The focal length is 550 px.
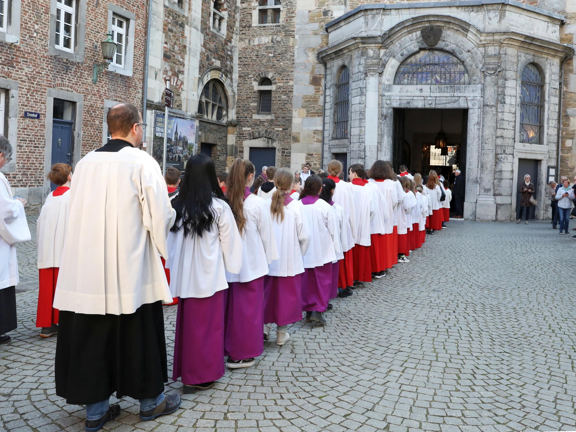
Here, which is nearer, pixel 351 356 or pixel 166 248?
pixel 166 248

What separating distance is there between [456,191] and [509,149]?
2.41 meters

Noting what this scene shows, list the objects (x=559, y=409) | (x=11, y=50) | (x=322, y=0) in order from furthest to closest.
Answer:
(x=322, y=0) → (x=11, y=50) → (x=559, y=409)

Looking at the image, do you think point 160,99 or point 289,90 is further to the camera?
point 289,90

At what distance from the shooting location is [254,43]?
24.1m

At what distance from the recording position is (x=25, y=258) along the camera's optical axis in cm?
939

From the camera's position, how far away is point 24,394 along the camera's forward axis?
4.00 metres

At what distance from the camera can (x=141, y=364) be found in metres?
3.48

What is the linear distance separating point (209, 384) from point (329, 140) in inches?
767

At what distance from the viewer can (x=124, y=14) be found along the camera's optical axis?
17281mm

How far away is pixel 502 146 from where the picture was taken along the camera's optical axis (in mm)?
19915

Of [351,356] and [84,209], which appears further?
[351,356]

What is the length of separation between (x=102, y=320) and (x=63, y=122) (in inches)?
542

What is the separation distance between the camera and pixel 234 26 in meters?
24.0

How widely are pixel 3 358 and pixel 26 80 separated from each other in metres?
11.5

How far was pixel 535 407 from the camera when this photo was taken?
159 inches

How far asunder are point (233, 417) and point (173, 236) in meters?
1.43

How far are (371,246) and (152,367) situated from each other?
586cm

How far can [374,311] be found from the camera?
22.6ft

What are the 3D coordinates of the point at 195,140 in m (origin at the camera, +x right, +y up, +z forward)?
(-3.67, 2.98, 21.58)

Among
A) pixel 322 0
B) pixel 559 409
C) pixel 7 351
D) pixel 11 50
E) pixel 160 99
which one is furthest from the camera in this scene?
pixel 322 0

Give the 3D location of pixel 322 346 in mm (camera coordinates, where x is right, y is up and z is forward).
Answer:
(342, -1299, 5457)

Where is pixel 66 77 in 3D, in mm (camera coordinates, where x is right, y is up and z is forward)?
(-6283, 3924, 15416)
